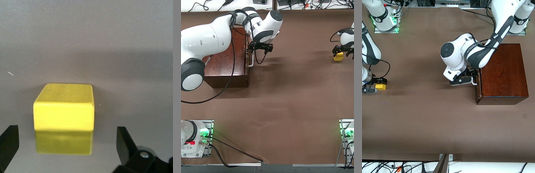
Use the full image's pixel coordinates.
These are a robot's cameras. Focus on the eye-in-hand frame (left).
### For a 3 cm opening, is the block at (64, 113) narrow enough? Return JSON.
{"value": false}

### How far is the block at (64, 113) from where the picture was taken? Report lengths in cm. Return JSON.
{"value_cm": 12.9}

